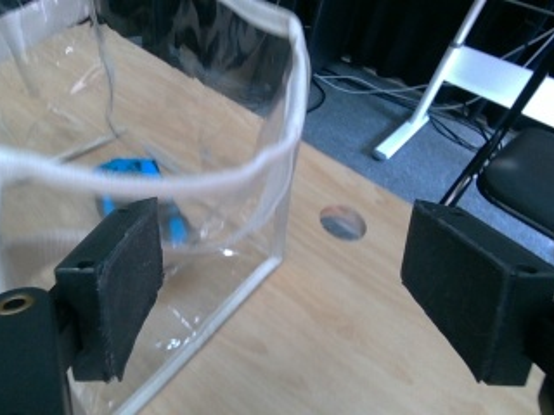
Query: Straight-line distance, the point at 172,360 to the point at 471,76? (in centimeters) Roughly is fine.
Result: Approx. 166 centimeters
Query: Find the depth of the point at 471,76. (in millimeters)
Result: Approx. 1553 millimeters
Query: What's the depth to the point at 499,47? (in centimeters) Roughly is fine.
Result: Approx. 158 centimeters
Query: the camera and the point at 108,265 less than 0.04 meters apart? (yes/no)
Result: No
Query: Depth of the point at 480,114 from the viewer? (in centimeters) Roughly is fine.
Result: Approx. 190 centimeters
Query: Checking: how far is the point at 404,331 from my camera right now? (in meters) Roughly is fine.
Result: Approx. 0.32 meters
